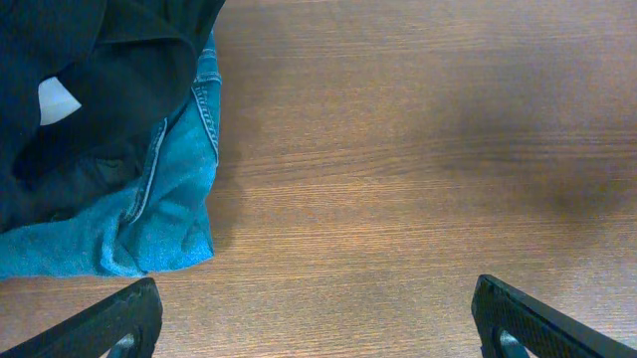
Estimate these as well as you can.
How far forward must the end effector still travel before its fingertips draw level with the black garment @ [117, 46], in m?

The black garment @ [117, 46] is 0.191 m ahead.

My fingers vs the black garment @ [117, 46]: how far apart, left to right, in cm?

15.3 cm left, approximately.

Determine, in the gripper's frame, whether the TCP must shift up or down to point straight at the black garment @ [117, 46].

It's up.

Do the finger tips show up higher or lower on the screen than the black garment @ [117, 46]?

In the 2D image, the finger tips appear lower than the black garment @ [117, 46].

